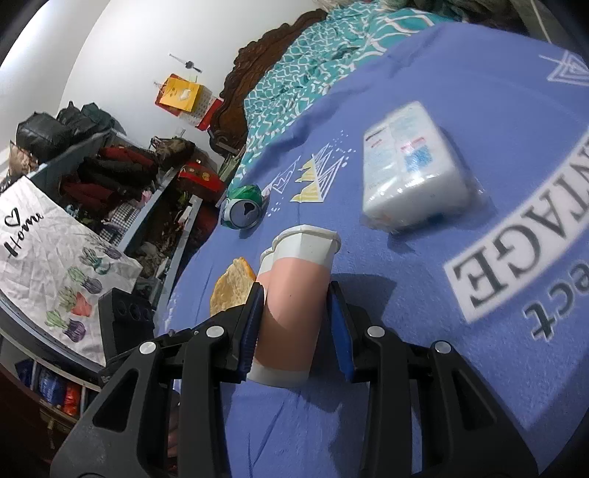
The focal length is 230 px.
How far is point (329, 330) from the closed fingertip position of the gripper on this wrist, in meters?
0.035

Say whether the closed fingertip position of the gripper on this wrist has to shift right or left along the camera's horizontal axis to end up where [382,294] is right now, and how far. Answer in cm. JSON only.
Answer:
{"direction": "right", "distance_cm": 5.1}

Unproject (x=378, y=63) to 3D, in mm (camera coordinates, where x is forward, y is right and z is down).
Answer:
(299, 152, -311)

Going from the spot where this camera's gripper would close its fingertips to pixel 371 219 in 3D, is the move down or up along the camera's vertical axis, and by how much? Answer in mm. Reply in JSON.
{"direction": "up", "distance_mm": 47}

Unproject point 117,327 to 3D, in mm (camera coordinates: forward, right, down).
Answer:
(173, -188, 97)

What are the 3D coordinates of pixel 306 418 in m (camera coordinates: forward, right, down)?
(0.111, 0.008, 0.117)

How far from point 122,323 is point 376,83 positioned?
0.499 meters

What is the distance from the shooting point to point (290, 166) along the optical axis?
423mm

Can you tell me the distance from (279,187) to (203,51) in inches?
84.91

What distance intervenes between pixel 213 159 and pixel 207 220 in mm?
692

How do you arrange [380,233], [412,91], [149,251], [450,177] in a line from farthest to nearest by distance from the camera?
[149,251], [412,91], [380,233], [450,177]

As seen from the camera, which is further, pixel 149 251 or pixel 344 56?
pixel 149 251

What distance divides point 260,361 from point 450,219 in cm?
12.7

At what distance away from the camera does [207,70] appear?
160.9 centimetres

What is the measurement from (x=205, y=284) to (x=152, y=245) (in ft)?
4.240

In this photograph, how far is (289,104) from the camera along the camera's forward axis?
94.4cm

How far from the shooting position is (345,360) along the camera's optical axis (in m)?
0.070

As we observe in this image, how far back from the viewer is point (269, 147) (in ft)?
1.548

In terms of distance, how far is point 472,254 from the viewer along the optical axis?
3.50 inches

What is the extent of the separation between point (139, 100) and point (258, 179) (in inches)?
88.99

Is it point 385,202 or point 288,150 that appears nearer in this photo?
point 385,202

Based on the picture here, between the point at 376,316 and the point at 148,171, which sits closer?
the point at 376,316

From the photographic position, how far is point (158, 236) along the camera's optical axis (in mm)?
1529

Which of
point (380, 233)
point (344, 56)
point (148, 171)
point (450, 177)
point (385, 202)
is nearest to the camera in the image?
point (450, 177)

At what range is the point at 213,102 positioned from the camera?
5.969 ft

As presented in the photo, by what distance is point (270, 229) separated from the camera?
0.314 metres

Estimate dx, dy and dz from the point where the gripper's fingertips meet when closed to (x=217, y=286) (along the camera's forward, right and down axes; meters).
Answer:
(0.090, -0.080, 0.014)
